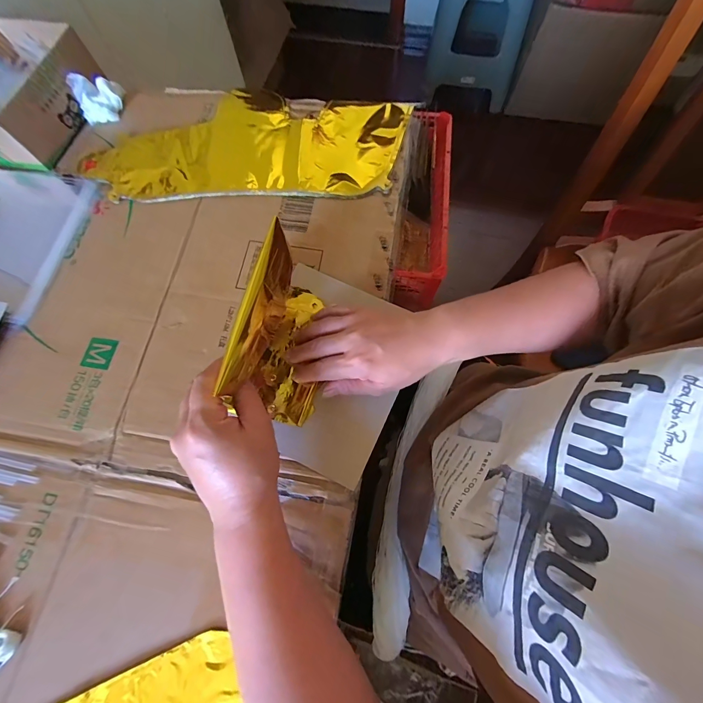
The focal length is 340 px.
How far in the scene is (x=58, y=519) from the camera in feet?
1.028

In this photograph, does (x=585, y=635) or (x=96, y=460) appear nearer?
(x=585, y=635)

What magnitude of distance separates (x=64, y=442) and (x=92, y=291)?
170 mm

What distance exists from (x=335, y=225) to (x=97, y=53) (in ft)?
4.744

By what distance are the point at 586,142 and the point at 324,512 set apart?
1895mm

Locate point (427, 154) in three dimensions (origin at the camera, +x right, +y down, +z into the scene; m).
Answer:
(0.181, -0.468, 0.798)

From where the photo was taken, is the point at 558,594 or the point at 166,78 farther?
the point at 166,78

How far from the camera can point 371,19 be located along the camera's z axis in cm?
175.6

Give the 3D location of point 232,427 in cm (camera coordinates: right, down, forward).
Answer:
(-8.7, 5.5, 24.6)

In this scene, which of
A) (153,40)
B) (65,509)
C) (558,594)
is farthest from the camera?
(153,40)

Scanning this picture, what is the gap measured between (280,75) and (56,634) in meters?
1.997

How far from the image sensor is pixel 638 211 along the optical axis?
0.737 metres

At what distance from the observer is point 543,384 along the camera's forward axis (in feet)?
0.943

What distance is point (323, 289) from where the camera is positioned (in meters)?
0.379

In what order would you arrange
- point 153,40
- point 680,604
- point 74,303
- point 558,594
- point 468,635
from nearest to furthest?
point 680,604, point 558,594, point 468,635, point 74,303, point 153,40

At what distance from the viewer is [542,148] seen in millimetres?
1530

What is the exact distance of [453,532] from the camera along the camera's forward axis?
0.278 meters

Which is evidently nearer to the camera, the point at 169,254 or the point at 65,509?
the point at 65,509

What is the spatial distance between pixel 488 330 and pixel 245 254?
283 millimetres

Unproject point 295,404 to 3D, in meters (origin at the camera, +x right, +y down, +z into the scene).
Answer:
(-0.057, 0.053, 0.340)

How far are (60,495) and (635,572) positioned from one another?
1.456ft

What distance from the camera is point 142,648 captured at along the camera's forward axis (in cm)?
27.8

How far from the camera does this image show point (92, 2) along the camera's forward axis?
1.058 meters
